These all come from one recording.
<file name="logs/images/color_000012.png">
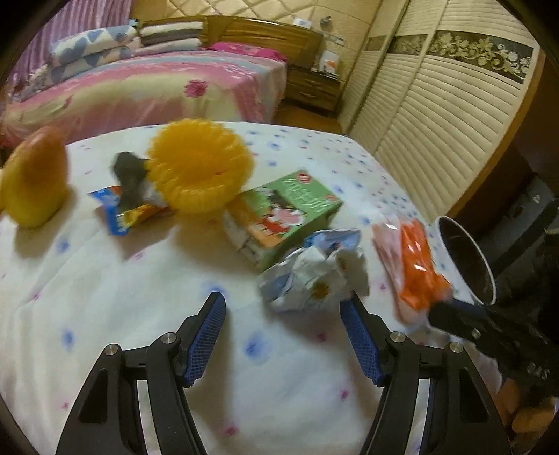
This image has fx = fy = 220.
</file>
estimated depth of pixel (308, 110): 1625 millimeters.
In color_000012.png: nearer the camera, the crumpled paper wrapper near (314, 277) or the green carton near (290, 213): The crumpled paper wrapper.
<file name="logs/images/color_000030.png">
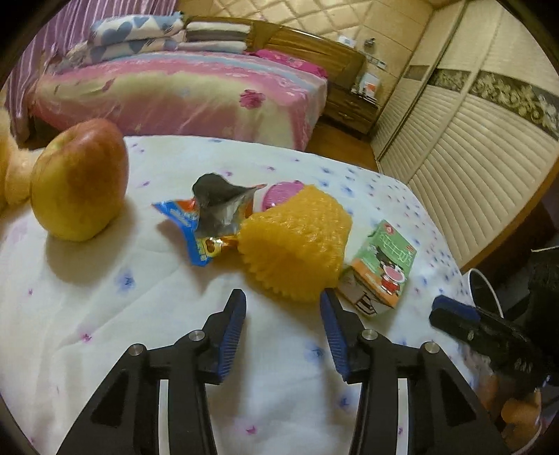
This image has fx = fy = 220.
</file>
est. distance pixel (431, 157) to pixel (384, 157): 573 millimeters.
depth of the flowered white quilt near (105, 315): 96 millimeters.
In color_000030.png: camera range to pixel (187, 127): 444 millimeters.
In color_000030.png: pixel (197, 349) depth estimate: 68 millimeters.
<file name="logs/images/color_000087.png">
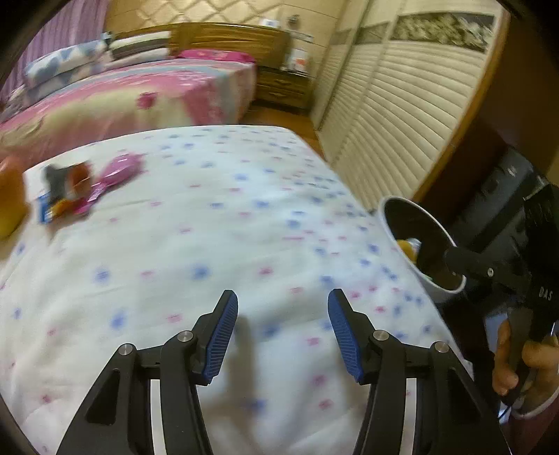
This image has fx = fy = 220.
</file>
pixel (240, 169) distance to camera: 248 millimeters.
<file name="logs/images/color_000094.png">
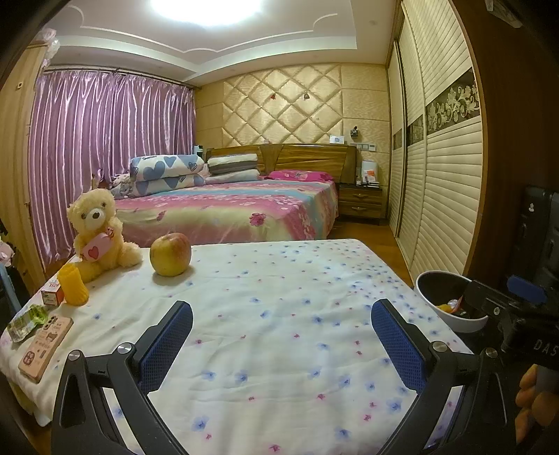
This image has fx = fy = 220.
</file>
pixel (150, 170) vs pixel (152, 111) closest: Pixel (150, 170).
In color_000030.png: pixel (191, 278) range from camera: 136 millimeters.
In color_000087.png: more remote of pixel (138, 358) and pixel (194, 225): Pixel (194, 225).
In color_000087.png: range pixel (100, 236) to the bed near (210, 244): 107 millimeters.
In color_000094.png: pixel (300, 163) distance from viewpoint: 2668 millimeters.
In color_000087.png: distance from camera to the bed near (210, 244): 169 millimeters.
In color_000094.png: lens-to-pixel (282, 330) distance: 252 millimeters.
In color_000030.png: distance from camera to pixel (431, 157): 840 millimeters.
